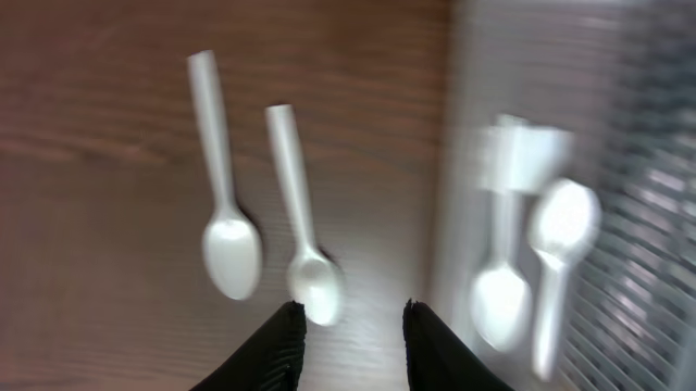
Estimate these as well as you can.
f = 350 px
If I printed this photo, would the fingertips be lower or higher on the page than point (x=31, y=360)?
higher

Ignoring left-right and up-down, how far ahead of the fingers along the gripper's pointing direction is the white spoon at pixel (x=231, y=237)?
roughly 148 mm

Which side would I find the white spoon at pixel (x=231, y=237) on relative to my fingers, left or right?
left

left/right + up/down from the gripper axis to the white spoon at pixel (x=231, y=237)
left: 87 mm / down: 68 mm

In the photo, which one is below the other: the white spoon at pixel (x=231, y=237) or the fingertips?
the fingertips

